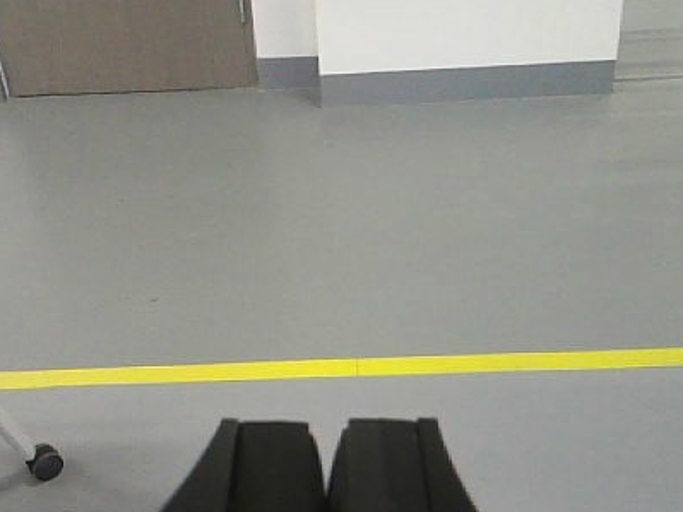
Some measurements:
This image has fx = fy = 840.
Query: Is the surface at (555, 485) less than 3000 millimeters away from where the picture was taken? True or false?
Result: True
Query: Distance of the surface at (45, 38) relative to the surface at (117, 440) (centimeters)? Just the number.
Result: 205.9
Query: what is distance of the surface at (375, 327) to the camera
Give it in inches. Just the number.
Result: 68.1
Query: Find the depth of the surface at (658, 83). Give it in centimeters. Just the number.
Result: 284.0
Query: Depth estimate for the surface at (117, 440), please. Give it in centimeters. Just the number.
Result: 147.4
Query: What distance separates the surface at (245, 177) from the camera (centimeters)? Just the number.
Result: 241.7
